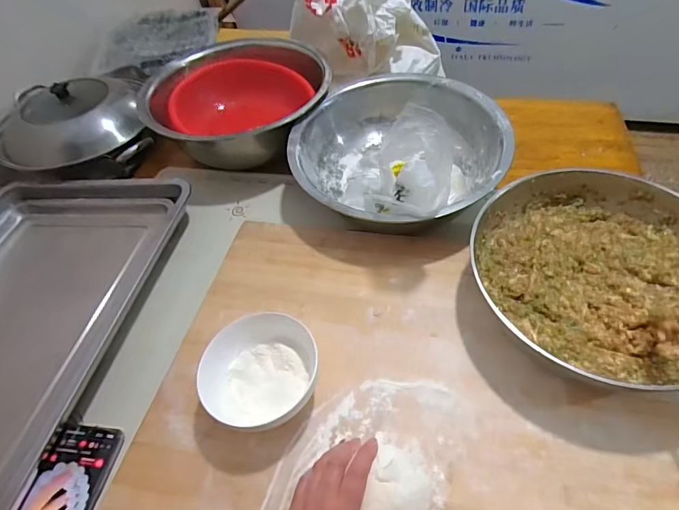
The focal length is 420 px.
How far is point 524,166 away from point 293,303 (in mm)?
468

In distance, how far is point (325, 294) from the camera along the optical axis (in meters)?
0.580

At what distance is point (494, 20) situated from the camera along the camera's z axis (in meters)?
1.342

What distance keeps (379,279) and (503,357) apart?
18.9cm

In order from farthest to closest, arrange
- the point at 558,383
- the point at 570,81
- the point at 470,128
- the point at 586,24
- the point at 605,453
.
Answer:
1. the point at 570,81
2. the point at 586,24
3. the point at 470,128
4. the point at 558,383
5. the point at 605,453

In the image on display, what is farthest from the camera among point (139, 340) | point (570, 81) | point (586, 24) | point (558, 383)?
point (570, 81)

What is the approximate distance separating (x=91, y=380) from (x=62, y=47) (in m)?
0.936

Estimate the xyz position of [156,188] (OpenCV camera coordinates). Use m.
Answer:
(-0.282, -0.104, 0.677)

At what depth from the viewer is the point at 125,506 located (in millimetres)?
453

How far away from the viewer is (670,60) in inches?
51.46

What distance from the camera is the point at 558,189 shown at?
577 mm

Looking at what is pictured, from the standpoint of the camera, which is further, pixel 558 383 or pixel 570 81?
pixel 570 81

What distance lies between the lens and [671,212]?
1.693ft

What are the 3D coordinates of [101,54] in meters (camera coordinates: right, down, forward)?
(-0.548, -0.465, 1.018)

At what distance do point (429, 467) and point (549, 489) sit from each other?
11.9cm

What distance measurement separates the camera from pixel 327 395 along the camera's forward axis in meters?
0.488

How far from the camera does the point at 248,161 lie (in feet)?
2.418

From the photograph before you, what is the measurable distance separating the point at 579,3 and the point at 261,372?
4.766 ft

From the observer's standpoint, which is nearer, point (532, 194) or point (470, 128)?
point (532, 194)

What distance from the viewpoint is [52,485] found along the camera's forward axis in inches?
19.20

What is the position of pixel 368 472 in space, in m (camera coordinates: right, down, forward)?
(0.028, 0.208, 0.401)

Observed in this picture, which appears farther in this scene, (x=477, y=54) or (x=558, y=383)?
(x=477, y=54)

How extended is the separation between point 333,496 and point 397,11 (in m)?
0.830
